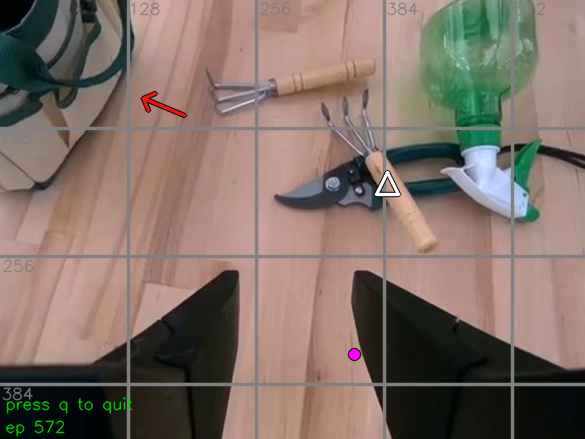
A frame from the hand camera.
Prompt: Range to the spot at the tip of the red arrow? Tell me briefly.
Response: Around 366 millimetres.

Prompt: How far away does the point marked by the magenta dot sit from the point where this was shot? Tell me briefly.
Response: 297 millimetres from the camera.

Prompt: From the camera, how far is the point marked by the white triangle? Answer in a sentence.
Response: It's about 305 millimetres away.

